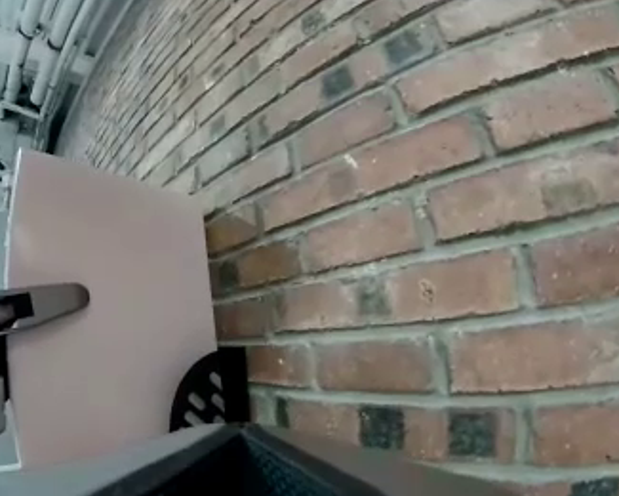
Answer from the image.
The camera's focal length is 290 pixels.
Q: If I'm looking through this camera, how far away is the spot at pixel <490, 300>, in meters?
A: Maybe 0.211 meters.
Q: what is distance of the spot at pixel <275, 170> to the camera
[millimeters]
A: It's roughly 347 millimeters from the lens.
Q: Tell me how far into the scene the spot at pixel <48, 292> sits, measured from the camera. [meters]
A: Close to 0.167 meters.
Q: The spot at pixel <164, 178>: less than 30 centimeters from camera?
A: No.
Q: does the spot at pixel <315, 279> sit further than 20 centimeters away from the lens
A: Yes.
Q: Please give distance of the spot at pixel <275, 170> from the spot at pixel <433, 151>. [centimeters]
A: Close to 17.8 centimeters.
